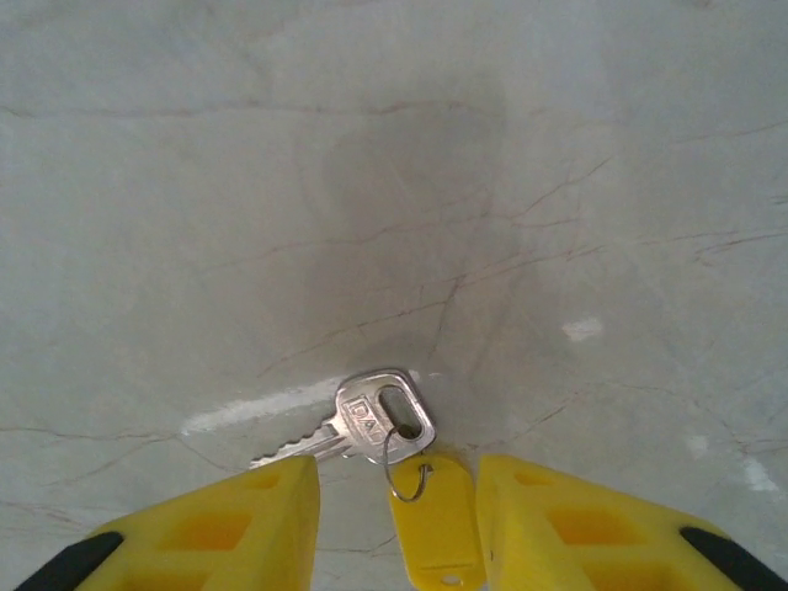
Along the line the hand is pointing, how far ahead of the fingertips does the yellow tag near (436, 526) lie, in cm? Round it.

2 centimetres

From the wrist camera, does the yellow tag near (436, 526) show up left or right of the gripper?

right

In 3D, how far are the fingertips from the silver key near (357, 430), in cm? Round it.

3 centimetres

